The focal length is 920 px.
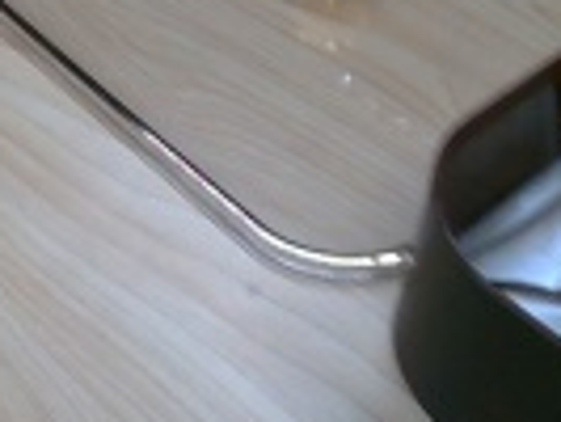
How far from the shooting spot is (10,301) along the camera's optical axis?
27.3 cm

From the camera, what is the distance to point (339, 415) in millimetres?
256

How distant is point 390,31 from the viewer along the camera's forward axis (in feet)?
1.219

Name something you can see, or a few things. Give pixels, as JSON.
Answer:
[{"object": "glass lid", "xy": [221, 86]}]

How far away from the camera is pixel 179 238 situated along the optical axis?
29.4cm

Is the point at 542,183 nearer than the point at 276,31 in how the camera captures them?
Yes

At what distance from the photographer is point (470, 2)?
0.387 m

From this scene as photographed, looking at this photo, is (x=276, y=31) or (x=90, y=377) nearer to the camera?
(x=90, y=377)

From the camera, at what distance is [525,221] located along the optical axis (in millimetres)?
260

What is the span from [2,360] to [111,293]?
39 mm

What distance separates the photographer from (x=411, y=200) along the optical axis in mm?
312

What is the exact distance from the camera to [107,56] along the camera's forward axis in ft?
1.153

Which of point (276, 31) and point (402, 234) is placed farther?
point (276, 31)

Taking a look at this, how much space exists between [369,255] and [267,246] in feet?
0.104

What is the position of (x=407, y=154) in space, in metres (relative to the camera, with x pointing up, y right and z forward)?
(0.019, 0.043, 0.327)

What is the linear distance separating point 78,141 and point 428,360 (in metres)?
0.148

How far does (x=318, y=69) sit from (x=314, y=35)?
21 mm

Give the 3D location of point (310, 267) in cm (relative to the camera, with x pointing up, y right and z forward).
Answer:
(-1.8, 0.8, 29.0)
